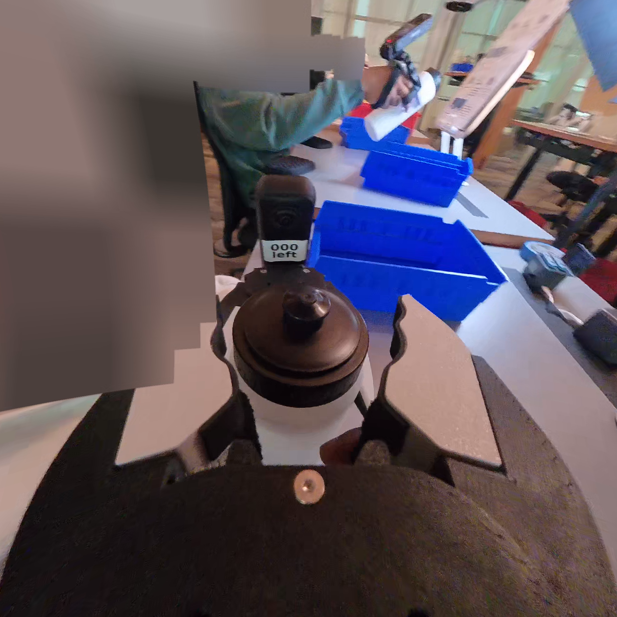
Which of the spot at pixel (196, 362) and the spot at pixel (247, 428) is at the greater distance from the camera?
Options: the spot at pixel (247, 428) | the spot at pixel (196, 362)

the spot at pixel (247, 428)

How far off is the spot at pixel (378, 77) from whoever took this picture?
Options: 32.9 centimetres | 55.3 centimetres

55.3 centimetres

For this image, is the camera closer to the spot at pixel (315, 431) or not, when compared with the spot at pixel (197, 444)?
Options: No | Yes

No

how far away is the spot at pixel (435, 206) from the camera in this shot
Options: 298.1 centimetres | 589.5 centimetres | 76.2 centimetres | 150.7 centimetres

76.2 centimetres

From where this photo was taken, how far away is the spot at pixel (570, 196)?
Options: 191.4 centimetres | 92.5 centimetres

191.4 centimetres

